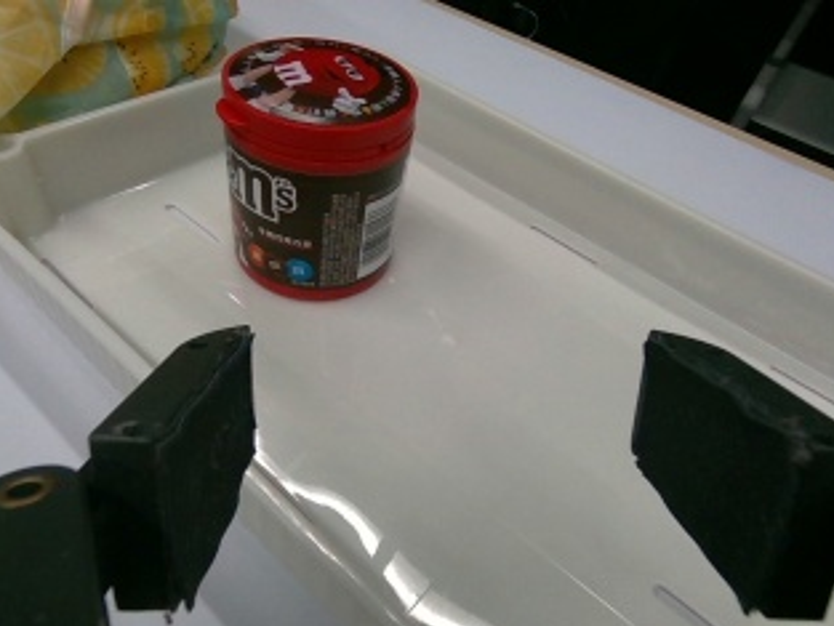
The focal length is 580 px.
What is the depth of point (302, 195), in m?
0.19
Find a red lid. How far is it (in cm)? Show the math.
Pixel: (321, 97)
Edge pixels: (223, 83), (410, 114)
Apparent size = √((410 − 223)² + (114 − 83)²) = 190 px
Real size ≈ 5.9 cm
Depth = focal length × real size / apparent size = 580 × 5.9 / 190 = 18.0 cm
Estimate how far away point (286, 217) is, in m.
0.19
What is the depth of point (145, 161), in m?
0.26
